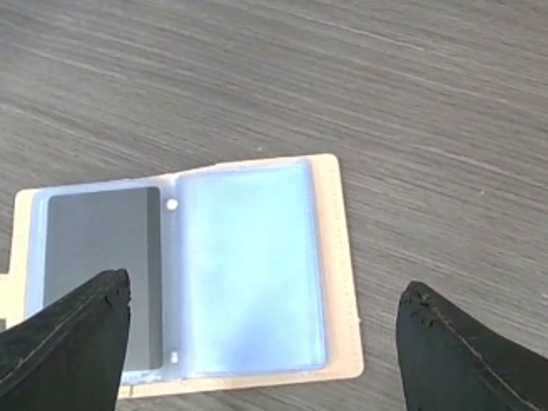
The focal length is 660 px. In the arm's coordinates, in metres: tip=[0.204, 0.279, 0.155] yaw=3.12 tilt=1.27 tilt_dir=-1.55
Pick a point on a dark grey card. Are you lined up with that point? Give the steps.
Dark grey card: at (99, 233)
Where the gripper would land if it went straight down: (311, 384)
Error right in the image ≈ -0.094 m
Error up in the image ≈ 0.068 m
Image right, in the arm's axes = (cos(yaw), sin(yaw)) = (cos(3.12), sin(3.12)) = (-1.000, 0.022)
Image up, in the arm's axes = (-sin(yaw), cos(yaw)) = (-0.022, -1.000)
Move = error right * image right + error up * image up = -0.094 * (-1.000, 0.022) + 0.068 * (-0.022, -1.000) = (0.093, -0.070) m
New position = tip + move = (0.204, 0.279) + (0.093, -0.070) = (0.297, 0.209) m
Length of the move = sqrt(0.093^2 + (-0.070)^2) = 0.116 m
Lined up (within 0.02 m)? 0.116 >= 0.02, so no
